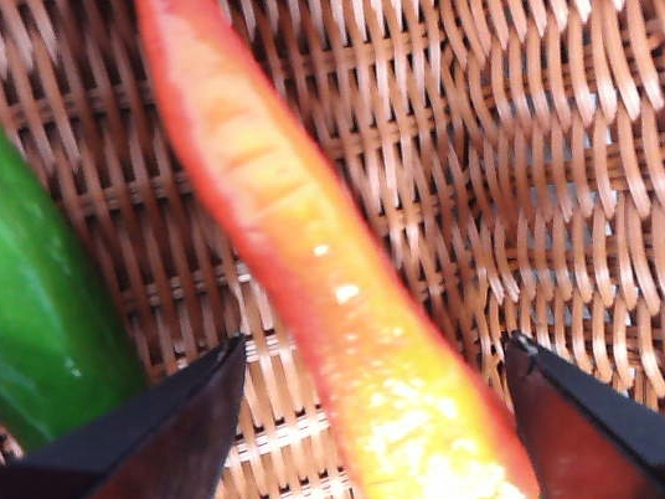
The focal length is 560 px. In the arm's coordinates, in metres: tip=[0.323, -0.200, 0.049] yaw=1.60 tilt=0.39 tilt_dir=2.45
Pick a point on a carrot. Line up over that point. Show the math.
Carrot: pixel (431, 447)
Spot straight below the gripper: (382, 373)
Gap right in the picture ~ 0.008 m
Gap up in the picture ~ -0.013 m
Picture right, in the arm's axes = (cos(yaw), sin(yaw)) = (cos(1.60), sin(1.60)) = (-0.029, 1.000)
Picture up, in the arm's axes = (-sin(yaw), cos(yaw)) = (-1.000, -0.029)
Move = gap right * picture right + gap up * picture up = 0.008 * (-0.029, 1.000) + (-0.013) * (-1.000, -0.029) = (0.013, 0.008) m
New position = tip + move = (0.323, -0.200) + (0.013, 0.008) = (0.336, -0.192) m
Distance to move = sqrt(0.013**2 + 0.008**2) = 0.015 m
Already lined up (within 0.02 m)? 0.015 < 0.02, so yes
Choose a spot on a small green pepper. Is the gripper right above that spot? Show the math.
Small green pepper: pixel (55, 361)
Spot straight below the gripper: (382, 373)
Gap right in the picture ~ -0.064 m
Gap up in the picture ~ 0.008 m
Picture right, in the arm's axes = (cos(yaw), sin(yaw)) = (cos(1.60), sin(1.60)) = (-0.029, 1.000)
Picture up, in the arm's axes = (-sin(yaw), cos(yaw)) = (-1.000, -0.029)
Move = gap right * picture right + gap up * picture up = -0.064 * (-0.029, 1.000) + 0.008 * (-1.000, -0.029) = (-0.006, -0.064) m
New position = tip + move = (0.323, -0.200) + (-0.006, -0.064) = (0.317, -0.264) m
Distance to move = sqrt((-0.006)**2 + (-0.064)**2) = 0.064 m
Lined up (within 0.02 m)? 0.064 >= 0.02, so no
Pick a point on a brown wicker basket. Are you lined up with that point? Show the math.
Brown wicker basket: pixel (515, 101)
Spot straight below the gripper: (382, 373)
Gap right in the picture ~ 0.038 m
Gap up in the picture ~ 0.062 m
Picture right, in the arm's axes = (cos(yaw), sin(yaw)) = (cos(1.60), sin(1.60)) = (-0.029, 1.000)
Picture up, in the arm's axes = (-sin(yaw), cos(yaw)) = (-1.000, -0.029)
Move = gap right * picture right + gap up * picture up = 0.038 * (-0.029, 1.000) + 0.062 * (-1.000, -0.029) = (-0.063, 0.036) m
New position = tip + move = (0.323, -0.200) + (-0.063, 0.036) = (0.260, -0.164) m
Distance to move = sqrt((-0.063)**2 + 0.036**2) = 0.073 m
Lined up (within 0.02 m)? 0.073 >= 0.02, so no
